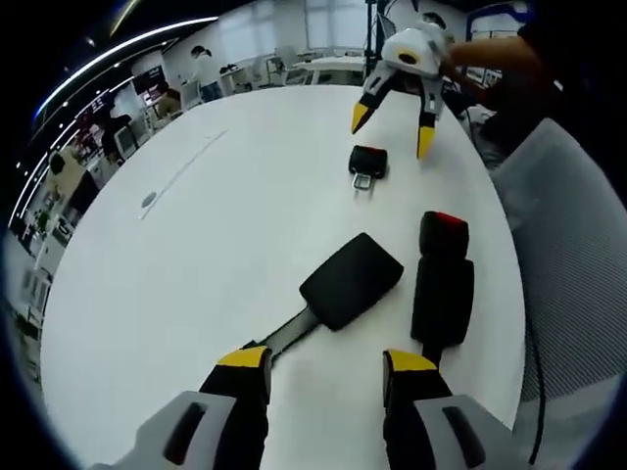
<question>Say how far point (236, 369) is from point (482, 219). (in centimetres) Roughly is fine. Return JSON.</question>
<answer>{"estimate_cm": 30}</answer>
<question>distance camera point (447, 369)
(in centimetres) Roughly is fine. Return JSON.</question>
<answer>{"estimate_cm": 13}</answer>
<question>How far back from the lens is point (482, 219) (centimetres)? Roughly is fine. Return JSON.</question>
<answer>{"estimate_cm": 21}</answer>
